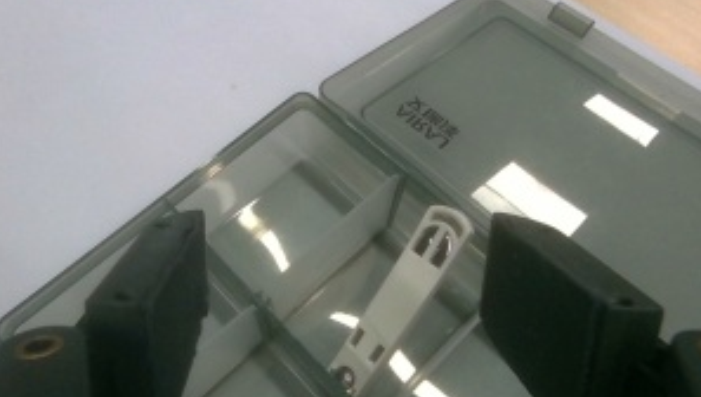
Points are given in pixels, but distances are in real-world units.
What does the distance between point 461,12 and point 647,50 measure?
0.300 feet

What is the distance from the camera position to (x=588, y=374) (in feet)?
0.242

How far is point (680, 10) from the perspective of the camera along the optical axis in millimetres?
304

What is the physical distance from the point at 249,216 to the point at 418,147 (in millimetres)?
76

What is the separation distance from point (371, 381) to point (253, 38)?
172 millimetres

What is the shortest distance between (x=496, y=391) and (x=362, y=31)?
0.175 meters

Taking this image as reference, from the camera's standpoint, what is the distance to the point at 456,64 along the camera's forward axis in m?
0.241

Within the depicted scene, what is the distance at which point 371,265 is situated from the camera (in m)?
0.201

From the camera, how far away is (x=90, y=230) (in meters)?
0.201

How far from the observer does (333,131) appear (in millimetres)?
196

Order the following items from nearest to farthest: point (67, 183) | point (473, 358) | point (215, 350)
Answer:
1. point (215, 350)
2. point (473, 358)
3. point (67, 183)

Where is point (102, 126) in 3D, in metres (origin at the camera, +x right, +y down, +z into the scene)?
(-0.113, -0.033, 0.224)

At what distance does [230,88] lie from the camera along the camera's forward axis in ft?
0.782

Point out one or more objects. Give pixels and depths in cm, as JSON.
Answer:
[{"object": "white slotted strip", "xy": [404, 289], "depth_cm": 16.4}]

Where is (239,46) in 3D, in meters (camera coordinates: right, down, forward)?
(-0.055, -0.075, 0.251)

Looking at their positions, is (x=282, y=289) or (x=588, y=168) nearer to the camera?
(x=282, y=289)

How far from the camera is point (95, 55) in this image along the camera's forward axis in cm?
24.2

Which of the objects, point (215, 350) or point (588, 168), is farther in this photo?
point (588, 168)
